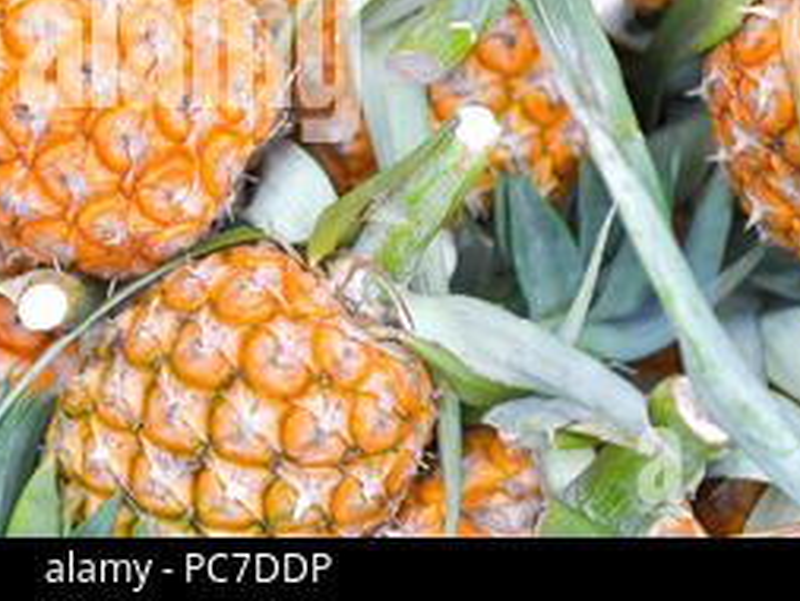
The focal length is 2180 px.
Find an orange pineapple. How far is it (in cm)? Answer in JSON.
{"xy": [241, 406], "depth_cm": 60.2}
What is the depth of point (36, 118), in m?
0.614
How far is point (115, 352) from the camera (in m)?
0.633
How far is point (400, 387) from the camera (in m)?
0.612
